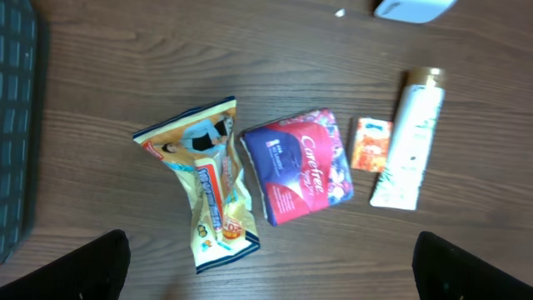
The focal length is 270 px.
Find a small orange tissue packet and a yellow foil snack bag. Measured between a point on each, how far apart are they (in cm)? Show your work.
Small orange tissue packet: pixel (372, 134), depth ≈ 38.6 cm
Yellow foil snack bag: pixel (189, 141), depth ≈ 32.2 cm
Gap across the image ≈ 24.3 cm
Depth gap = 38.6 - 32.2 = 6.4 cm
Straight-line distance = √(gap across the image² + depth gap²) = √(24.3² + 6.4²) = 25.1 cm
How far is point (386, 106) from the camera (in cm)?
41.3
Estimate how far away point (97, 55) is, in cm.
36.3
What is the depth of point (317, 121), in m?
0.348
